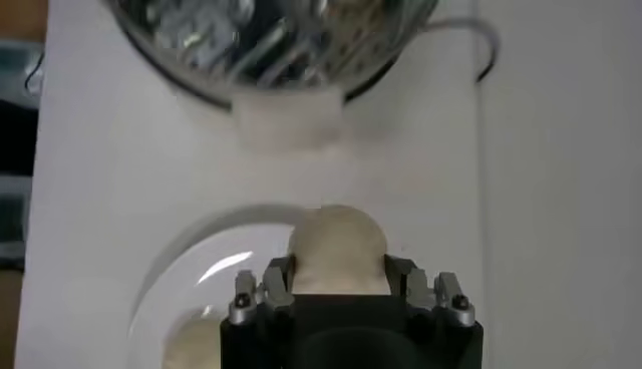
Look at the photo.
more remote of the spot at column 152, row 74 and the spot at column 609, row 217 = The spot at column 609, row 217
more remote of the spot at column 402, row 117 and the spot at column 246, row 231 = The spot at column 402, row 117
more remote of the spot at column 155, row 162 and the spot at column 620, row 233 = The spot at column 620, row 233
